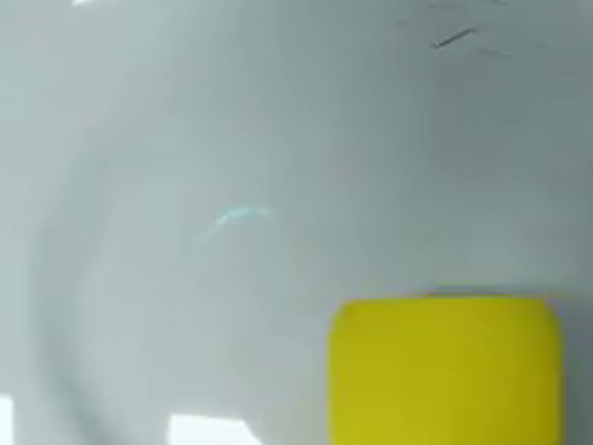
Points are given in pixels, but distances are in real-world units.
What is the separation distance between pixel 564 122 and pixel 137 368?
15.2 cm

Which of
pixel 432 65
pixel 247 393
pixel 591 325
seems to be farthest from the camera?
pixel 432 65

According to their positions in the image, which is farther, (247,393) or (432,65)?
(432,65)

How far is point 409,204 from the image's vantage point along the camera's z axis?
0.133 meters

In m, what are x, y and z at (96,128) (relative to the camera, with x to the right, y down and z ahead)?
(-0.084, -0.042, 0.187)

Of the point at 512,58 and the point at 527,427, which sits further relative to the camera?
the point at 512,58

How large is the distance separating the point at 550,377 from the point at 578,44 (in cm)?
12.1

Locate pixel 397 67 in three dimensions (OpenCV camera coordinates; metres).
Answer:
(0.030, -0.052, 0.152)

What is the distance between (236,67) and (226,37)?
1.9cm

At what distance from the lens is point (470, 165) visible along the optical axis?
0.434ft

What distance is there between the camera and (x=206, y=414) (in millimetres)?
131

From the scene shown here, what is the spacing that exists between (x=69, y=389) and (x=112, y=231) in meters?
0.055

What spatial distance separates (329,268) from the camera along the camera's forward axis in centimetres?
13.4

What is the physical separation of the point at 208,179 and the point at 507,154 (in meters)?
0.093

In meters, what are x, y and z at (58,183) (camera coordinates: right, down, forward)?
(-0.101, -0.022, 0.184)

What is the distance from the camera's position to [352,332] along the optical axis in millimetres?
92

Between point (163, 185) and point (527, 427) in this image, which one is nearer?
point (527, 427)

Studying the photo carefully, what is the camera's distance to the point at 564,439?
98 millimetres

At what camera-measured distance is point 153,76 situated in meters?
0.186

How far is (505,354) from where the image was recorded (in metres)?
0.080

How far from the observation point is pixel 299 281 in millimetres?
135

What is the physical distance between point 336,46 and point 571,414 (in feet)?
0.457

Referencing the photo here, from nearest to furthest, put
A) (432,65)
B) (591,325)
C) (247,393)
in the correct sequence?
(591,325) → (247,393) → (432,65)
